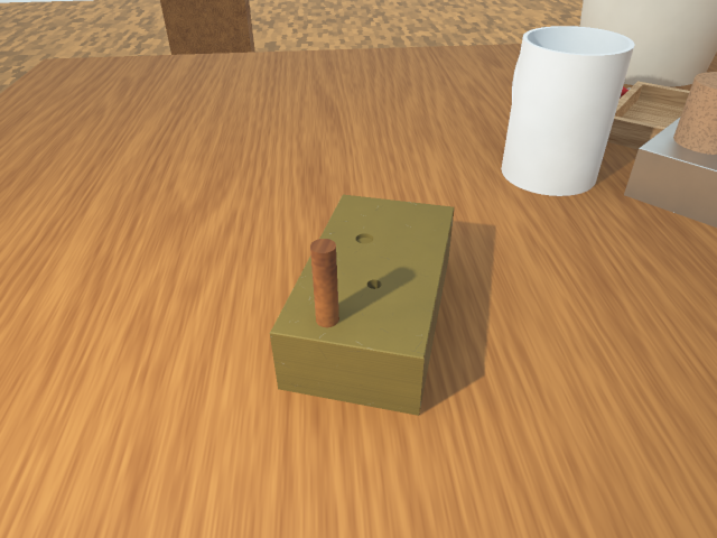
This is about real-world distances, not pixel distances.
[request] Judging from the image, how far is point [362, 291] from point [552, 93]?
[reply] approximately 23.2cm
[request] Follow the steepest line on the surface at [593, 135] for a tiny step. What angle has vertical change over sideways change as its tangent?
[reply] approximately 90 degrees
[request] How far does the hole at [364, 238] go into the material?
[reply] approximately 0.3cm
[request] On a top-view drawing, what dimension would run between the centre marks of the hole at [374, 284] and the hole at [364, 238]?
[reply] approximately 4.4cm
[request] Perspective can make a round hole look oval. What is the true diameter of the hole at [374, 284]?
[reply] approximately 0.8cm
